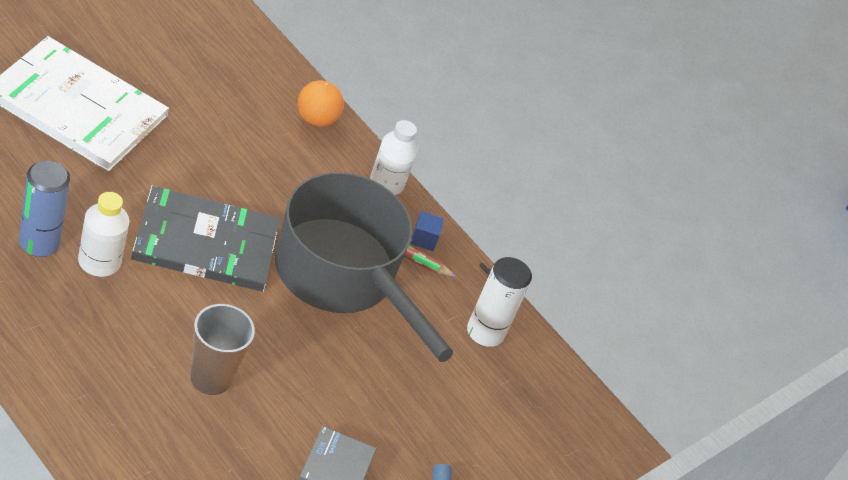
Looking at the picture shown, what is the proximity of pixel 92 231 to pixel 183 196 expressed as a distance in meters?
0.193

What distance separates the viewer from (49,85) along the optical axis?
2441 mm

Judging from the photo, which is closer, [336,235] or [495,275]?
[495,275]

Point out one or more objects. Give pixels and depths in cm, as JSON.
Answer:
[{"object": "can", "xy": [499, 301], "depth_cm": 228.1}, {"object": "marker", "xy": [427, 262], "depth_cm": 240.7}]

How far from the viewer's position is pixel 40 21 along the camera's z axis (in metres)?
2.543

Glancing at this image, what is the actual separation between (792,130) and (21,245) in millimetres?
2405

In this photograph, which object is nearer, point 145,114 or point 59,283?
point 59,283

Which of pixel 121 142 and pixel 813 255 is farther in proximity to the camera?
pixel 813 255

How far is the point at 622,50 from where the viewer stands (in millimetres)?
4227

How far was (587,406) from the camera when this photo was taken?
2.332 meters

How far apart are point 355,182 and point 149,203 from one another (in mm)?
278

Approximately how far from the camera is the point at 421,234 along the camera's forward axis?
2.424 metres

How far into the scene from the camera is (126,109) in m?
2.449

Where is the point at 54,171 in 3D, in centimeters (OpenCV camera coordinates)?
(-46.1, -8.6, 218.6)

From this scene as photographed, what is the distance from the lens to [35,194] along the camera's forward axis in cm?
217.3

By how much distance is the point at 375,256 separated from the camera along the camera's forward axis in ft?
7.891

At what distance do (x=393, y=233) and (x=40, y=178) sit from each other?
1.605 ft

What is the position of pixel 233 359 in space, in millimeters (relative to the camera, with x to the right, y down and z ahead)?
(-231, 145, 2127)
